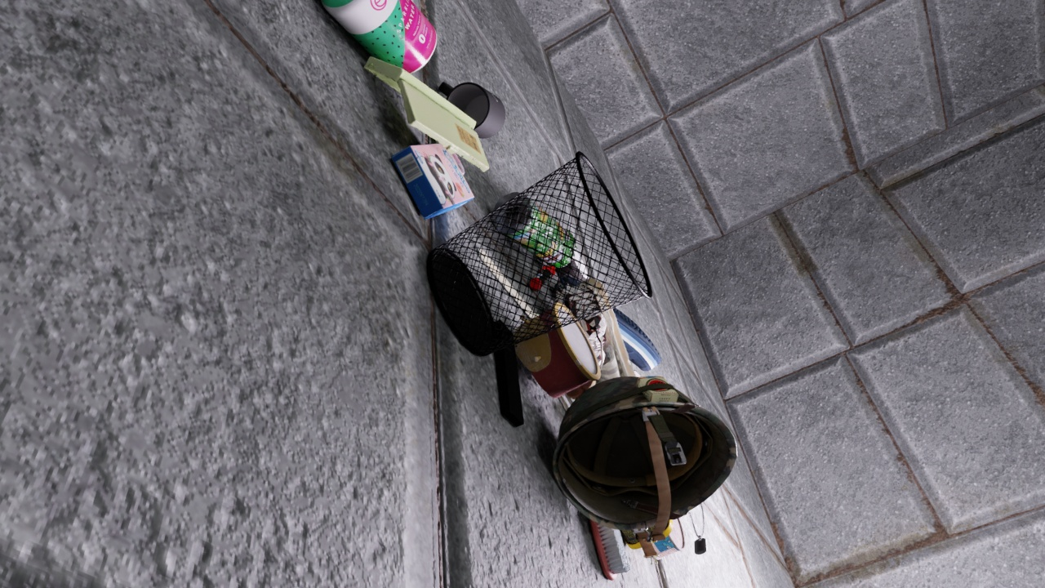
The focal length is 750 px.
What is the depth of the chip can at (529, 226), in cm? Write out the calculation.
Edge pixels: (497, 206), (572, 261)
Actual span across the view ~ 15.8 cm
Span in the image = sqrt((572 - 497)**2 + (261 - 206)**2) = 93 px
Distance = focal length * actual span / span in the image = 750 * 15.8 / 93 = 127.4 cm
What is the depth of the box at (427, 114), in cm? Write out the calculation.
Edge pixels: (364, 68), (484, 151)
Actual span across the view ~ 19.8 cm
Span in the image = sqrt((484 - 364)**2 + (151 - 68)**2) = 146 px
Distance = focal length * actual span / span in the image = 750 * 19.8 / 146 = 101.7 cm
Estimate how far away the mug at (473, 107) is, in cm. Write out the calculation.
Edge pixels: (442, 82), (492, 136)
Actual span across the view ~ 12.3 cm
Span in the image = sqrt((492 - 442)**2 + (136 - 82)**2) = 74 px
Distance = focal length * actual span / span in the image = 750 * 12.3 / 74 = 124.7 cm
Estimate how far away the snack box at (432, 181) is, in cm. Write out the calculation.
Edge pixels: (417, 144), (451, 210)
Actual span across the view ~ 9.7 cm
Span in the image = sqrt((451 - 417)**2 + (210 - 144)**2) = 74 px
Distance = focal length * actual span / span in the image = 750 * 9.7 / 74 = 98.3 cm
